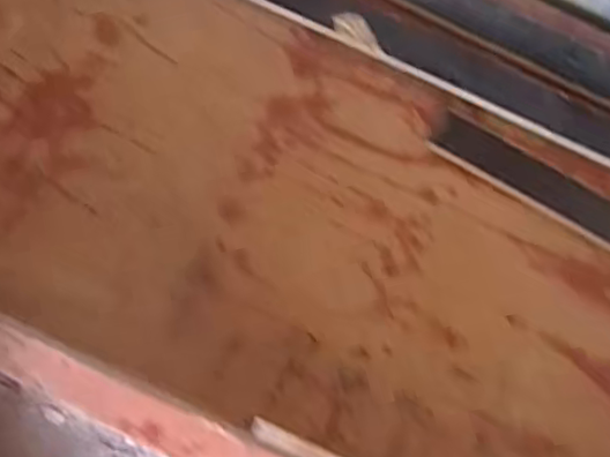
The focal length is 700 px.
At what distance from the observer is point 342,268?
931mm

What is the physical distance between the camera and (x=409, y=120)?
0.979 m

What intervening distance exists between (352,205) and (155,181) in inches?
10.16

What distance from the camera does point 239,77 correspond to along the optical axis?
0.929 m

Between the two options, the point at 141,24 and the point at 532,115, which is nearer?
the point at 141,24

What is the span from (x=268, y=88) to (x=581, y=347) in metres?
0.507

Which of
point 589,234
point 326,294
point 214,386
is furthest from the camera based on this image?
point 589,234

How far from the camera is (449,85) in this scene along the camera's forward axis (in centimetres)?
99.8

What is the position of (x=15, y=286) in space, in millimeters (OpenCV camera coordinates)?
(-340, 72, 783)

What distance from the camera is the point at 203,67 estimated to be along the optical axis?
2.993 ft

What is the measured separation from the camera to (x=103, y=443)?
137.3 centimetres

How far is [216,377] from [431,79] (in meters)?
0.488

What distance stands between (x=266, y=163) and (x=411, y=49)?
255 mm

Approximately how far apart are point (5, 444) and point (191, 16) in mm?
926

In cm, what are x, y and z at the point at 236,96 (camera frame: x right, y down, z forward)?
(-9.2, -17.5, 92.3)

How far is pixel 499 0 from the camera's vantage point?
42.09 inches

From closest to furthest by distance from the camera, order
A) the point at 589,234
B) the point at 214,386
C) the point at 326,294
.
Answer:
the point at 214,386 < the point at 326,294 < the point at 589,234

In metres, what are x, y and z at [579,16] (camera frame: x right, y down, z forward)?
(0.379, -0.309, 1.120)

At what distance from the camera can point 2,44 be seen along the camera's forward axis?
2.673 ft

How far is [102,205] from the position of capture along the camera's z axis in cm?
84.6

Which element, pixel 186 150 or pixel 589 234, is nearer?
pixel 186 150

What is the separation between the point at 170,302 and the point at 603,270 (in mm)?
562

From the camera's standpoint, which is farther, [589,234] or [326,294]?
[589,234]
